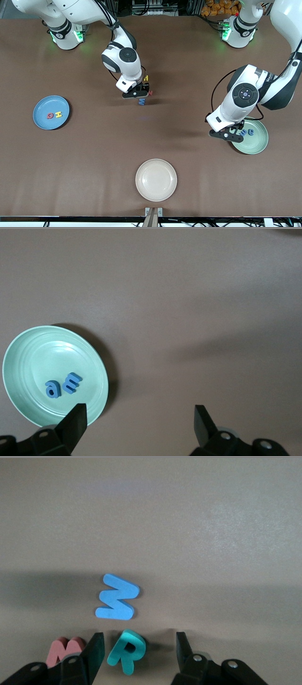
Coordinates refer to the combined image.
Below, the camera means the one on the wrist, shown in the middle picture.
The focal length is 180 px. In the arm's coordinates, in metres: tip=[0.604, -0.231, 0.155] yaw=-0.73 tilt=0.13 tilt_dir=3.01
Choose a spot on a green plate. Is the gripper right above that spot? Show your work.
Green plate: pixel (28, 352)
Going straight down, the gripper lands at: (156, 365)
Error right in the image ≈ -0.238 m
Error up in the image ≈ 0.025 m
Image right, in the arm's axes = (cos(yaw), sin(yaw)) = (cos(-0.73), sin(-0.73)) = (0.745, -0.667)
Image up, in the arm's axes = (-sin(yaw), cos(yaw)) = (0.667, 0.745)
Move = error right * image right + error up * image up = -0.238 * (0.745, -0.667) + 0.025 * (0.667, 0.745) = (-0.161, 0.177) m
Goal = tip + move = (0.604, -0.231) + (-0.161, 0.177) = (0.443, -0.054) m
Distance to move = sqrt((-0.161)^2 + 0.177^2) = 0.239 m
Lined up (within 0.02 m)? 0.239 >= 0.02, so no
